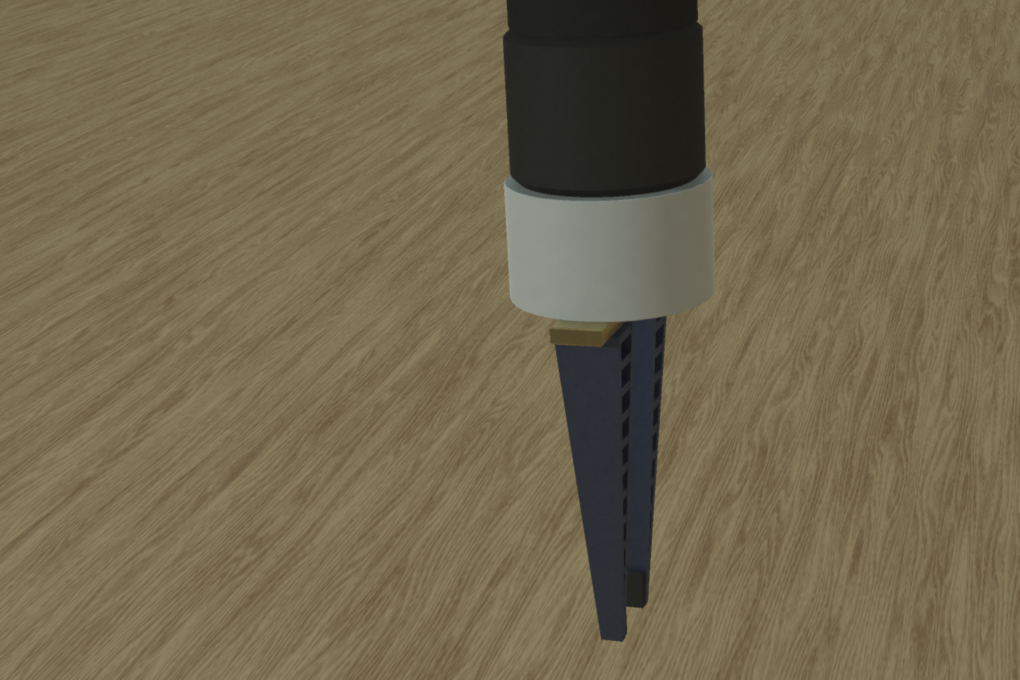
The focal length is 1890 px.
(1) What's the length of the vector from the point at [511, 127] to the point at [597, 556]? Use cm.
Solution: 15.5 cm.
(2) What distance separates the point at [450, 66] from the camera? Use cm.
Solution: 306.1 cm.
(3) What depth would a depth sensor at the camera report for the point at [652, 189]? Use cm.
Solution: 61.7 cm.
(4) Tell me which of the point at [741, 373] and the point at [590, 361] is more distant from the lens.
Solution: The point at [741, 373].
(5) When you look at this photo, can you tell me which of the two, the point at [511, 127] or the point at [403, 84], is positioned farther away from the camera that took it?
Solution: The point at [403, 84].
